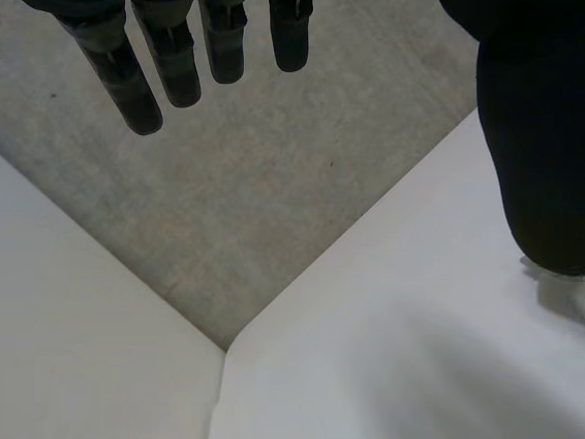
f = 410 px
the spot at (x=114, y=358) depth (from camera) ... 48.2 cm
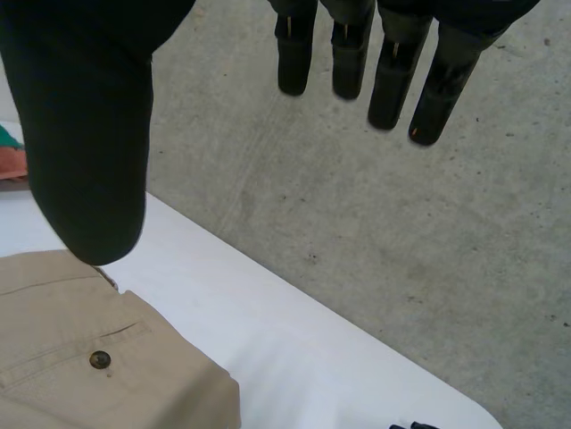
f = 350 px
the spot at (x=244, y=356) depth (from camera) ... 45.3 cm
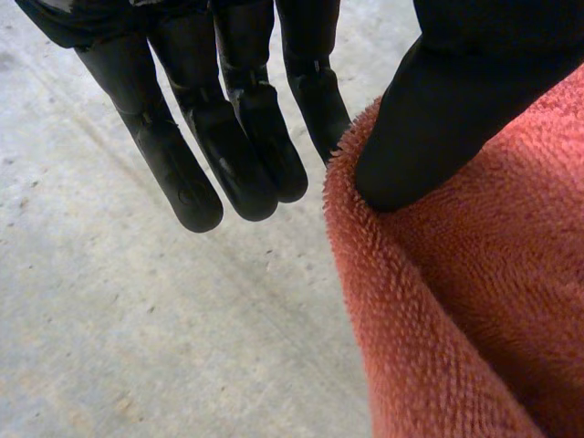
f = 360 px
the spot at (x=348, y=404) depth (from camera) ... 58.8 cm
